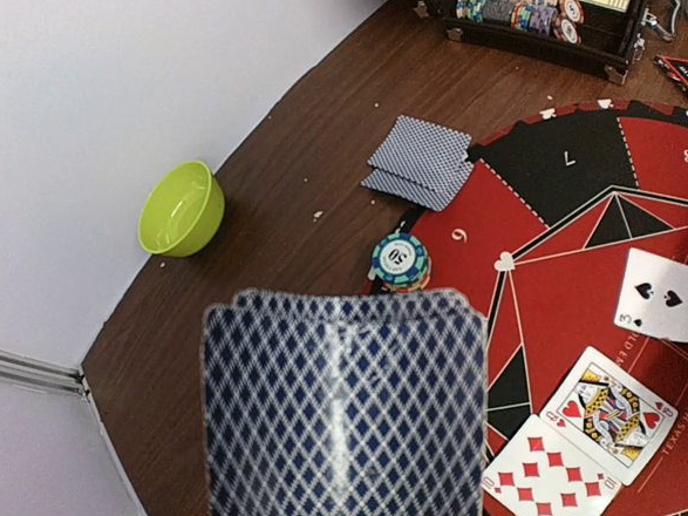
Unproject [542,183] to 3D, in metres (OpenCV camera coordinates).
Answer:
(0.161, -0.062, 0.290)

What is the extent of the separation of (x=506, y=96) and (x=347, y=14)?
0.260 m

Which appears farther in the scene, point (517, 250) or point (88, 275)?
point (88, 275)

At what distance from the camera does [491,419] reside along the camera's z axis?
241 millimetres

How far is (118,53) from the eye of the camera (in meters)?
0.322

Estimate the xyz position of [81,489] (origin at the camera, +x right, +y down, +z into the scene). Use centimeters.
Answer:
(-31.5, 26.9, 34.0)

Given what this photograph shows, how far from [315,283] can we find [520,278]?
0.563ft

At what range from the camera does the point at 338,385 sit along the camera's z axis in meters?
0.063

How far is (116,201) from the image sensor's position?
0.410 m

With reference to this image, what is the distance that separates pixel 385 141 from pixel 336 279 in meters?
0.143

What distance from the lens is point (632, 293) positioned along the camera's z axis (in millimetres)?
228

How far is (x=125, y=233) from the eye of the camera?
43.8cm

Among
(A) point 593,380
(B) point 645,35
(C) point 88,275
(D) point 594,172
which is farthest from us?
(C) point 88,275

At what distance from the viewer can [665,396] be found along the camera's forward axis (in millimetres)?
193

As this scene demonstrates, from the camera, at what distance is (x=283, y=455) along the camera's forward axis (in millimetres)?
60

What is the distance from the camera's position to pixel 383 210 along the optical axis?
1.128 ft

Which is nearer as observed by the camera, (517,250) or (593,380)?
(593,380)

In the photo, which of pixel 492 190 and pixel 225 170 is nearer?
pixel 492 190

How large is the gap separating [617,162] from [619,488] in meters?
0.250

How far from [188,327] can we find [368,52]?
15.13 inches

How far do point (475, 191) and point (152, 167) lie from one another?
35.3 centimetres

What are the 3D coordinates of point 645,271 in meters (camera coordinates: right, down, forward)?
(0.218, 0.007, 0.229)

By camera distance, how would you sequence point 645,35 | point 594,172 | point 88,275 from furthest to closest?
point 88,275 > point 645,35 > point 594,172
